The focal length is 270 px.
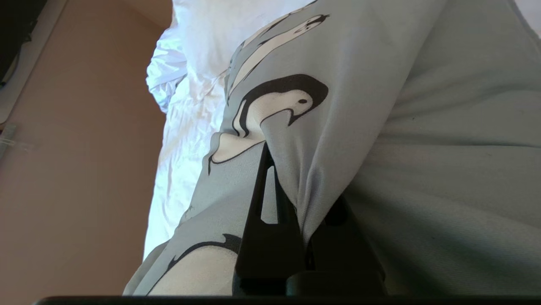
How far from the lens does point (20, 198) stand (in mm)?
1415

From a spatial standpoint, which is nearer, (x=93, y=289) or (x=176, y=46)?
(x=176, y=46)

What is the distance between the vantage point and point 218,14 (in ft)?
2.795

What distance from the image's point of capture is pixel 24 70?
5.298 feet

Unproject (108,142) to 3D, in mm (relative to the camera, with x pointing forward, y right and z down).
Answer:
(1856, -1112, -78)

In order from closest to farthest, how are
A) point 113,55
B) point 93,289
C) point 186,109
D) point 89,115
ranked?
point 186,109 < point 93,289 < point 89,115 < point 113,55

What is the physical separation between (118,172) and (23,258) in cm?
65.8

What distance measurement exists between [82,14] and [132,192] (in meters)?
1.389

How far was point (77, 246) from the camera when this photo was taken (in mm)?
1533

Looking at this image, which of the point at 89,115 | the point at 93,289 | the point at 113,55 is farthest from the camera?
the point at 113,55

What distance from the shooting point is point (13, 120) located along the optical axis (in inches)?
58.95

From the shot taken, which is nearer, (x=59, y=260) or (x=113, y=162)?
(x=59, y=260)

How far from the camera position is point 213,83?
1.042m

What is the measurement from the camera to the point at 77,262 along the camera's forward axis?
4.955 ft

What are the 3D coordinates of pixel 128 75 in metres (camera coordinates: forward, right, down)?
(2.150, -1.135, -0.620)

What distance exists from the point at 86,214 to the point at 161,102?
855 millimetres

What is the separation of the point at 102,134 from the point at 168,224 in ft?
4.206

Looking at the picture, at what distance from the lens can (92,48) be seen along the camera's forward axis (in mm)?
1991

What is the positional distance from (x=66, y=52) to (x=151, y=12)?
94.1 cm

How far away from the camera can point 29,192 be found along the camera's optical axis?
1450mm

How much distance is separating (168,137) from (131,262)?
1.032m

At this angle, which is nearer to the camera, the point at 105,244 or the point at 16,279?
the point at 16,279

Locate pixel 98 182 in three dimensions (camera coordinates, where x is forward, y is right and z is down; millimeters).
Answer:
(1723, -1101, 180)
